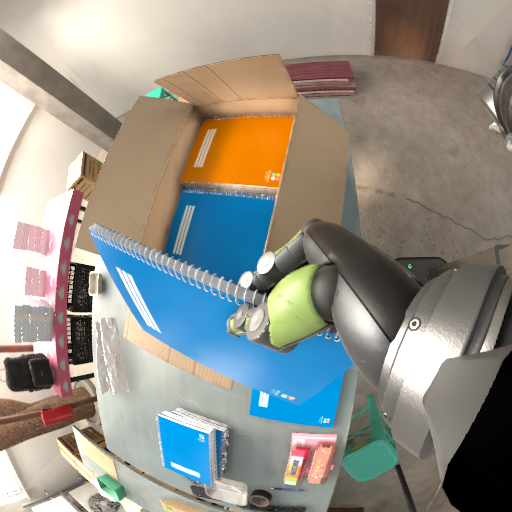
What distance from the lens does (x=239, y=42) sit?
163.2 centimetres

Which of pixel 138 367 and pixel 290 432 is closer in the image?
pixel 290 432

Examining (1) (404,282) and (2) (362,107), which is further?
(2) (362,107)

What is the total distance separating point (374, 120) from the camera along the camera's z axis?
4.764 feet

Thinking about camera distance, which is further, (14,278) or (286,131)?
(14,278)

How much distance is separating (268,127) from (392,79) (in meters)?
2.121

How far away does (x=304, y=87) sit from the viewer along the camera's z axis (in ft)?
5.289

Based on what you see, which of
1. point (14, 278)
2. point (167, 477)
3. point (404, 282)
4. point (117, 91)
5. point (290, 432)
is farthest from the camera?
point (117, 91)

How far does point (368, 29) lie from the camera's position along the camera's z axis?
1248 millimetres

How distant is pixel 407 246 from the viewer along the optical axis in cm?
125.2

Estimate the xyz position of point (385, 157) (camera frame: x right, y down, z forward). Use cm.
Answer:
(95.2, -72.4, 138.5)

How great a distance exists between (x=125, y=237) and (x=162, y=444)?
0.861m

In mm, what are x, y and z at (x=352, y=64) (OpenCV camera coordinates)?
(986, -1957, 1605)

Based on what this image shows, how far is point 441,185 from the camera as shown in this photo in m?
1.223

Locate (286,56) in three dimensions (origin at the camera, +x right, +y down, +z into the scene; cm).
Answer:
(33.2, -216.8, 180.0)

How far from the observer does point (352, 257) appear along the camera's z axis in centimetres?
8.3

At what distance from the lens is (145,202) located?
0.479 metres

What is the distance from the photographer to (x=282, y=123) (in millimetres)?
493

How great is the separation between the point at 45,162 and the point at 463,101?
4623 mm

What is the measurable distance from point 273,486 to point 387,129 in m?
2.285

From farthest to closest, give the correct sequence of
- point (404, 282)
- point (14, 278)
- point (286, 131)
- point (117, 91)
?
1. point (117, 91)
2. point (14, 278)
3. point (286, 131)
4. point (404, 282)

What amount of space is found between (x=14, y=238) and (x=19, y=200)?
1171 millimetres

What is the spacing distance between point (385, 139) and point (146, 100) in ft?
5.444
